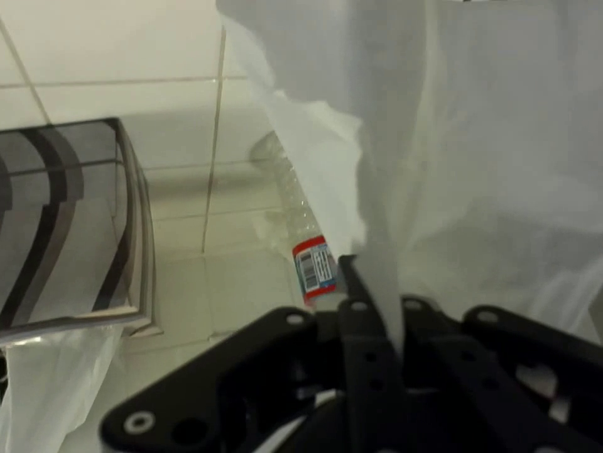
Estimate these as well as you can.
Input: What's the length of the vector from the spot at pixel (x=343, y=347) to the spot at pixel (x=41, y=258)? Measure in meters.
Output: 0.229 m
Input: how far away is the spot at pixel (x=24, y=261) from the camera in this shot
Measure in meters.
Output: 0.261 m
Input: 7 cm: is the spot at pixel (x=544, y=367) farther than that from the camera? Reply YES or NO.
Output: YES
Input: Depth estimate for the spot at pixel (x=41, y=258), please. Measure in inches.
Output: 10.4 in
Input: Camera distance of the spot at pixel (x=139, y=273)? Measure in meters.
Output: 0.291 m
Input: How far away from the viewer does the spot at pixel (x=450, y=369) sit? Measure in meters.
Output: 0.095 m
